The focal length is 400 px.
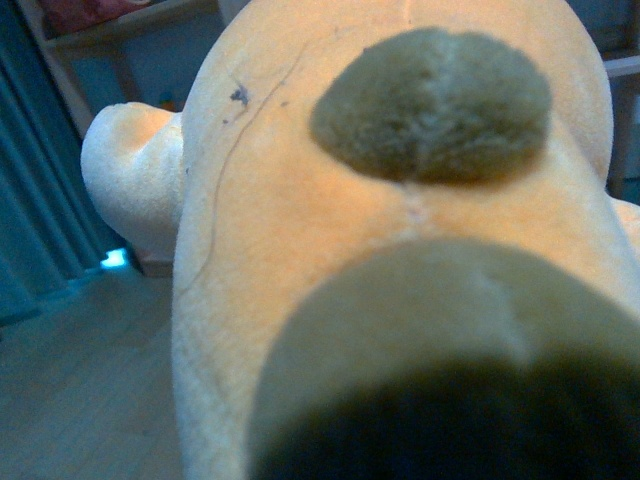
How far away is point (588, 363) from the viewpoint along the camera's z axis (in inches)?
2.20

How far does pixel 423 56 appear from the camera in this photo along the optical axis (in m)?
0.071

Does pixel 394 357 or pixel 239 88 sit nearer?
pixel 394 357

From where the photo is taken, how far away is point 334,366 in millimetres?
61

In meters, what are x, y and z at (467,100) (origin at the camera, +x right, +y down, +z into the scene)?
(0.025, -0.025, 0.068)

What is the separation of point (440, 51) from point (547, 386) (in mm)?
57

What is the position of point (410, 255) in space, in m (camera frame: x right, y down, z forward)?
(0.015, 0.002, 0.065)

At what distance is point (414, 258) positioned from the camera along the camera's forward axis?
0.065 metres

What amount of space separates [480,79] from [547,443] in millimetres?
59

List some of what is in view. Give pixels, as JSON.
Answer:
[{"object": "paler cream lobe", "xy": [131, 179]}]

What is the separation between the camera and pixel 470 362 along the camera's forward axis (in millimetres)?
57

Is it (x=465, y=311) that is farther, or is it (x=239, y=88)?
(x=239, y=88)

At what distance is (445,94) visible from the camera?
0.067 meters

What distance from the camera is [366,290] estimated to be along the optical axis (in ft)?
0.214

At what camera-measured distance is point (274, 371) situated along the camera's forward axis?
64 mm
